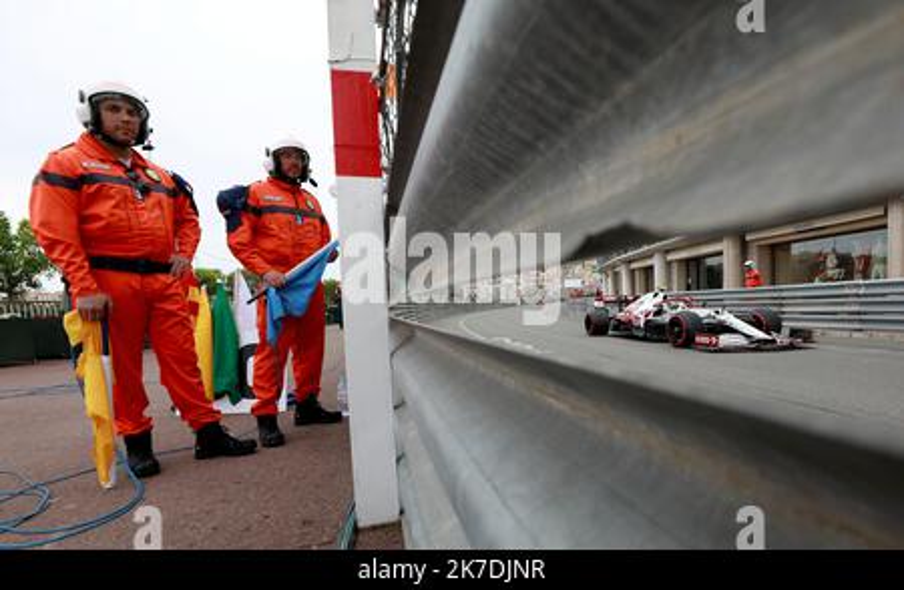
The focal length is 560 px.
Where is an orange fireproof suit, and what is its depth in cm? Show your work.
Position in the image: (127, 265)
Edges: (79, 137), (191, 426)
Apparent span = √((191 − 79)² + (426 − 137)²) = 310 px
True span ≈ 129.4 cm
Distance from the camera = focal length × true span / apparent span = 560 × 129.4 / 310 = 233.8 cm
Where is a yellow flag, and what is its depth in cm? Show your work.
Position in the image: (95, 392)
Edges: (77, 312), (111, 486)
Apparent span = √((111 − 77)² + (486 − 312)²) = 177 px
True span ≈ 66.6 cm
Distance from the camera = focal length × true span / apparent span = 560 × 66.6 / 177 = 210.7 cm
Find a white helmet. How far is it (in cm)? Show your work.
Position in the image: (107, 93)
Edges: (79, 99), (149, 117)
Apparent span = √((149 − 79)² + (117 − 99)²) = 72 px
True span ≈ 30.2 cm
Distance from the camera = focal length × true span / apparent span = 560 × 30.2 / 72 = 234.9 cm
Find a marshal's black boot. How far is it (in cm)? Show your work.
Position in the image: (219, 444)
Edges: (195, 440), (256, 448)
Apparent span = √((256 − 195)² + (448 − 440)²) = 62 px
True span ≈ 25.8 cm
Distance from the camera = focal length × true span / apparent span = 560 × 25.8 / 62 = 233.0 cm
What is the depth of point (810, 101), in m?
0.558
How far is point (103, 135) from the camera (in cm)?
237.8
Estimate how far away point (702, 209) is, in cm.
61.1
